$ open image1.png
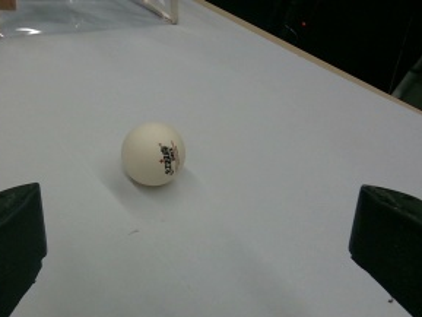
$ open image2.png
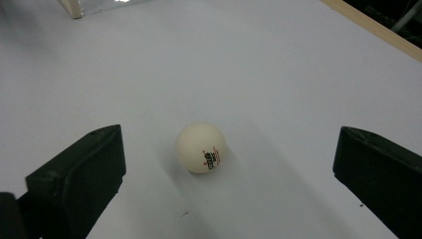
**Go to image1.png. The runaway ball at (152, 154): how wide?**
around 0.037 m

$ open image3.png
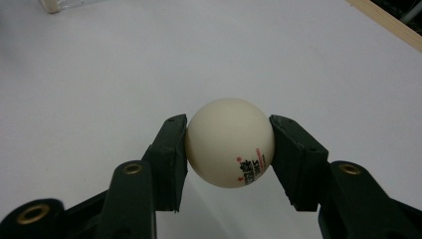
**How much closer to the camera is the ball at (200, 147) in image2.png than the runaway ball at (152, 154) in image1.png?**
0.027 m

